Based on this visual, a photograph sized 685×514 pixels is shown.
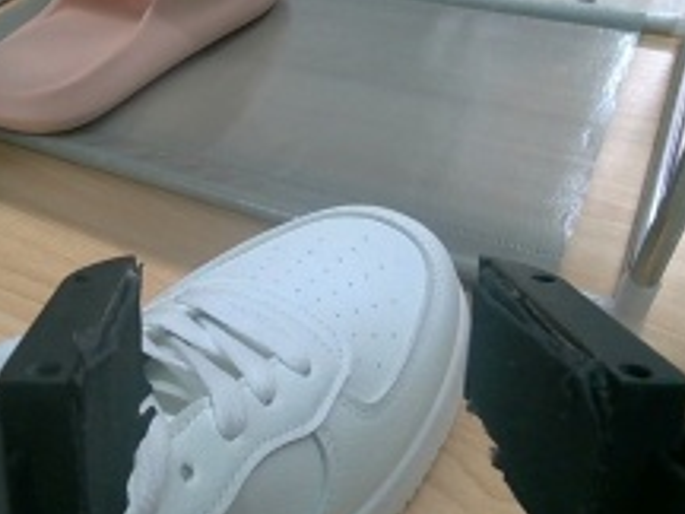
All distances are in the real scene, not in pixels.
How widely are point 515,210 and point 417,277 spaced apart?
122 mm

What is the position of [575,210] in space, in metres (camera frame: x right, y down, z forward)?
(0.103, -0.021, 0.329)

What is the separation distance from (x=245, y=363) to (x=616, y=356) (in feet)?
0.353

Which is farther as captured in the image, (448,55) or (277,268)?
(448,55)

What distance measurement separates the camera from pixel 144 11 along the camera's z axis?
0.423 m

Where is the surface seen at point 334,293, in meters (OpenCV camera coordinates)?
(-0.003, 0.011, 0.209)

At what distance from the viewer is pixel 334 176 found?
0.346 m

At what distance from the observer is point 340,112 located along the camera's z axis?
38.7 cm

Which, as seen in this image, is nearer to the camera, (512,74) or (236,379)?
(236,379)

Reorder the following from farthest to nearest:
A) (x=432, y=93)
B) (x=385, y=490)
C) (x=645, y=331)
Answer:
(x=432, y=93) > (x=645, y=331) > (x=385, y=490)

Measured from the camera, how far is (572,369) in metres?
0.079

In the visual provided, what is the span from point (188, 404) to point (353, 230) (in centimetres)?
9.8

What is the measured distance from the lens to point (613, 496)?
76mm

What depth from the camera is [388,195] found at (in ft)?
1.100

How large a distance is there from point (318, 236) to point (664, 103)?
0.828 ft

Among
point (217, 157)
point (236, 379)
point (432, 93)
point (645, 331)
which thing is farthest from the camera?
point (432, 93)

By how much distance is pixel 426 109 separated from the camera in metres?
0.388

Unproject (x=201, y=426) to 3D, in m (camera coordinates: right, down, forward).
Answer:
(-0.030, 0.037, 0.145)

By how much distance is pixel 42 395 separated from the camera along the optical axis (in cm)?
6.8

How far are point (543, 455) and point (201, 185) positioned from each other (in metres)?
0.276

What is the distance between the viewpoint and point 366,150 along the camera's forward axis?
1.183ft

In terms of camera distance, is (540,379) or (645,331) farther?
(645,331)

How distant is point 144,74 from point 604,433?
37.2cm
